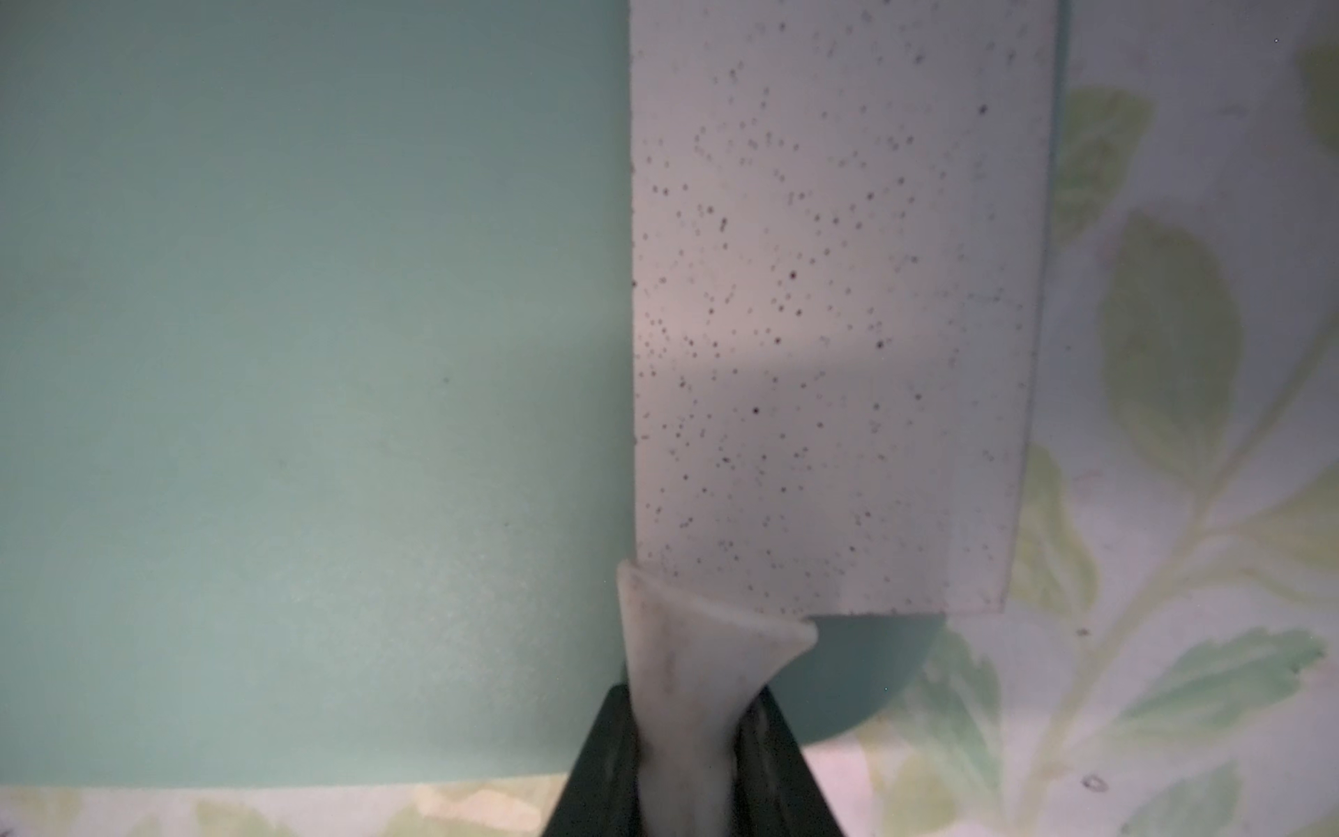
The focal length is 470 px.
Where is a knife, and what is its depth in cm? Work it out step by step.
Pixel: (833, 291)
Opposite edges: (634, 413), (1027, 422)
Apparent size = √((1027 − 634)² + (422 − 413)²) = 393 px
Actual size ≈ 7.4 cm
Depth = focal length × actual size / apparent size = 470 × 7.4 / 393 = 8.8 cm
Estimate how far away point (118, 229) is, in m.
0.084
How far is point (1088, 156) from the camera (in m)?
0.084
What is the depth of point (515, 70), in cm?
8.1
